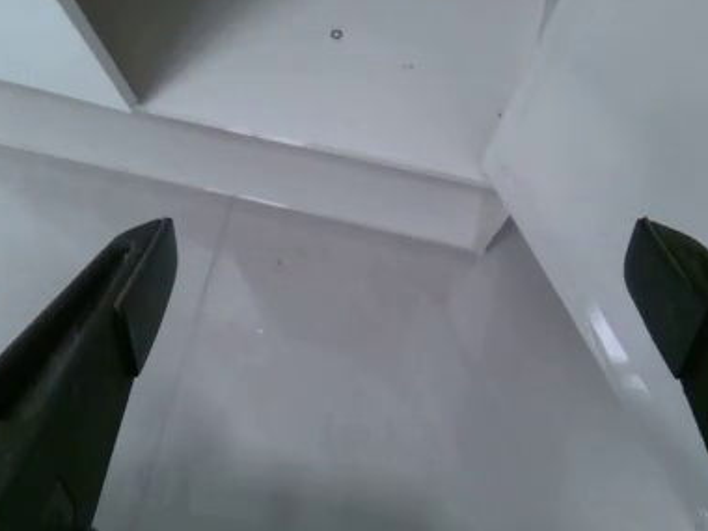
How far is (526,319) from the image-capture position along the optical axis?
0.539 m

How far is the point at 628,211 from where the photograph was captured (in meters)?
0.282

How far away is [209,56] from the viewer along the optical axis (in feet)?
1.418

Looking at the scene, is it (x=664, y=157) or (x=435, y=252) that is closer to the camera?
(x=664, y=157)

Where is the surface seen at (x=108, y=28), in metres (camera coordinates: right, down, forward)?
(-0.178, -0.171, 0.439)

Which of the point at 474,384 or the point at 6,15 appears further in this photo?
the point at 474,384

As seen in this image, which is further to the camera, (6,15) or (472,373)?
(472,373)

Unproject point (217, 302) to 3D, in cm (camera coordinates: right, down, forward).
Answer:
(-12.4, 3.3, 54.6)

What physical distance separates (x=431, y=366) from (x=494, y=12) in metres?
0.288

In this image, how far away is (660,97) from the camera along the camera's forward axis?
9.15 inches

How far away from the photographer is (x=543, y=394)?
1.716ft

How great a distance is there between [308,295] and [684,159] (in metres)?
0.361

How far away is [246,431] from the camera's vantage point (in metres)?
0.517

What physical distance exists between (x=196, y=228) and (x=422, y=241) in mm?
208

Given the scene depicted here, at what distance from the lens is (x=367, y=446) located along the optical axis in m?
0.514

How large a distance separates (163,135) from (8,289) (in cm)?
19.7

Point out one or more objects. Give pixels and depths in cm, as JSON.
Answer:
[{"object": "bottom compartment floor", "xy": [330, 47], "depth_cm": 43.0}]

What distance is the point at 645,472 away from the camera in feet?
1.663
